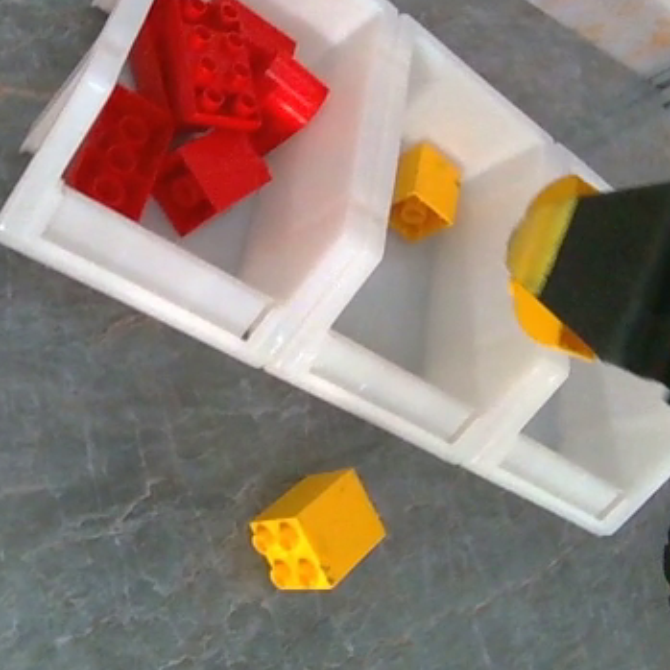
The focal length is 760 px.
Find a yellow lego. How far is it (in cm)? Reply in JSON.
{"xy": [319, 528], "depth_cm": 29.7}
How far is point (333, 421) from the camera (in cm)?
36.1
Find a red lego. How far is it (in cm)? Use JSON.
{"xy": [217, 167], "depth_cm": 32.4}
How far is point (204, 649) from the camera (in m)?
0.285
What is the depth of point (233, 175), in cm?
32.8
